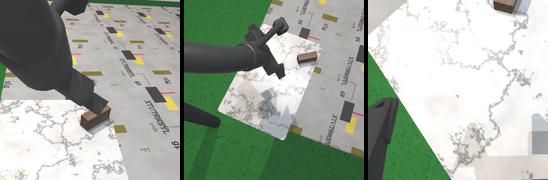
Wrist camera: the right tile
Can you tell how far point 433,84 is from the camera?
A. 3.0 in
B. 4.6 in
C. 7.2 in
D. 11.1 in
D
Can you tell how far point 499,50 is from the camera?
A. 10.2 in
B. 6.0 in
A
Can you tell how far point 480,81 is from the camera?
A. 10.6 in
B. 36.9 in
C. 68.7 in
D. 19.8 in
A
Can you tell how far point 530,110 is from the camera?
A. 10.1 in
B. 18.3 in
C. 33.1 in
A
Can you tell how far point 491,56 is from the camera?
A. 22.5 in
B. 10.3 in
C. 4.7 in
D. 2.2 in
B
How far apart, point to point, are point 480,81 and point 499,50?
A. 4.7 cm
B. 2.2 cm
A
